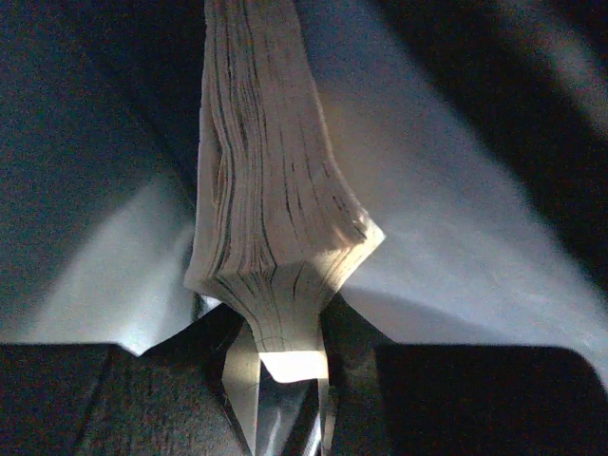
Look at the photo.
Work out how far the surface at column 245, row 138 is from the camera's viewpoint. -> 4.0in
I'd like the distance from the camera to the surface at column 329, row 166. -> 3.8in
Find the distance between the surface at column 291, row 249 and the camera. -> 3.6in
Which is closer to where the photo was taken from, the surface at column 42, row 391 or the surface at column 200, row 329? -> The surface at column 42, row 391
